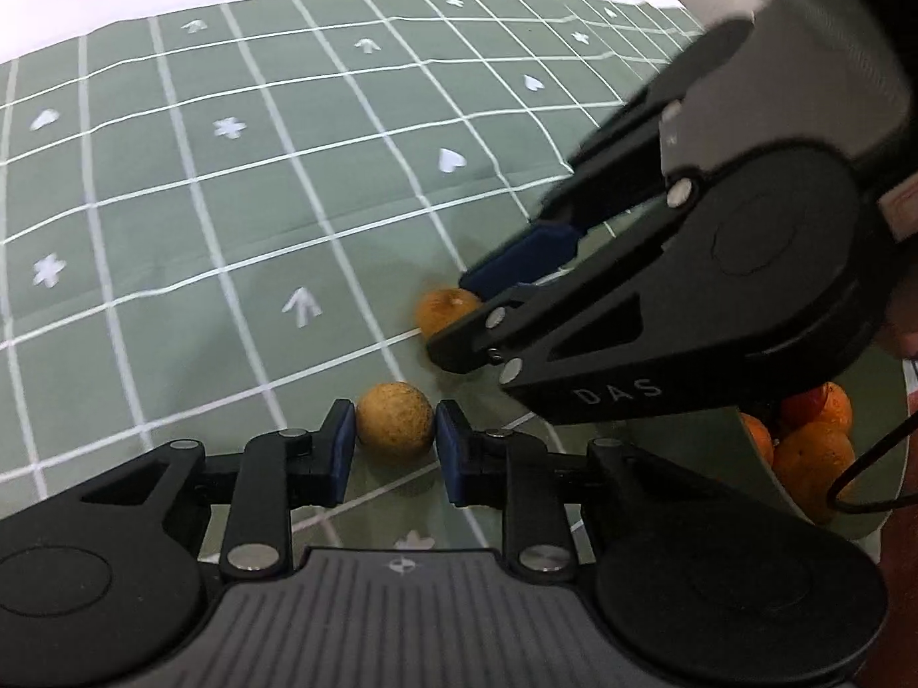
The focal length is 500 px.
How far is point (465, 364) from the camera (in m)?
0.164
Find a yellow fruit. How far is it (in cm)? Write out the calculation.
Pixel: (393, 413)
Edge pixels: (391, 383), (397, 459)
Apparent size = √((397 - 391)² + (459 - 383)²) = 76 px
Real size ≈ 2.4 cm
Depth = focal length × real size / apparent size = 500 × 2.4 / 76 = 15.8 cm
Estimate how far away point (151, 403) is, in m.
0.158
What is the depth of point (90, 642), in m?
0.037
